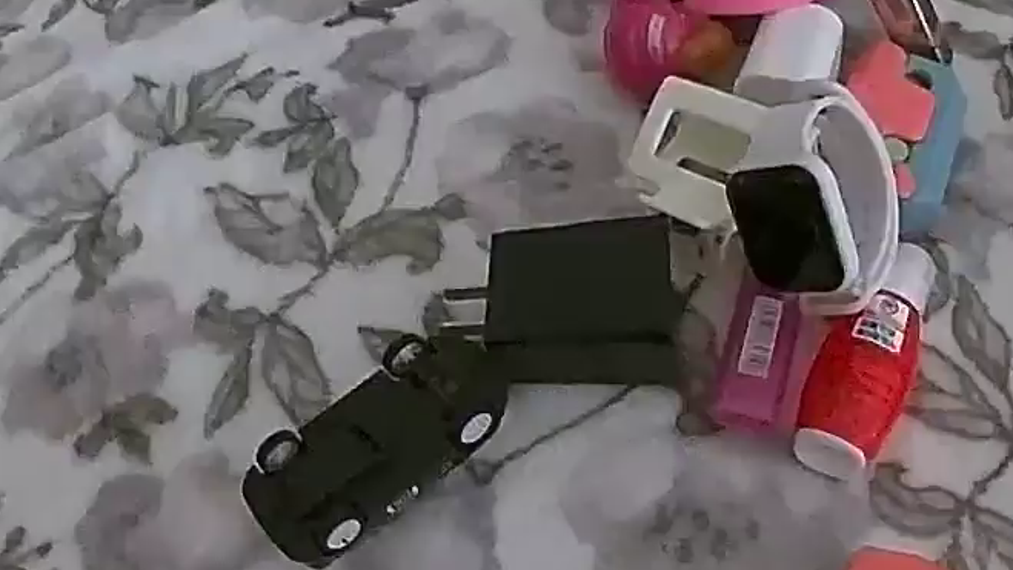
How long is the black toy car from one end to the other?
7.3 centimeters.
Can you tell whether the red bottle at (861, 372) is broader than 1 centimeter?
Yes.
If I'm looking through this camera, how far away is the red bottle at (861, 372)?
24.8 centimeters.
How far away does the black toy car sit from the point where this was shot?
22.9 centimeters.
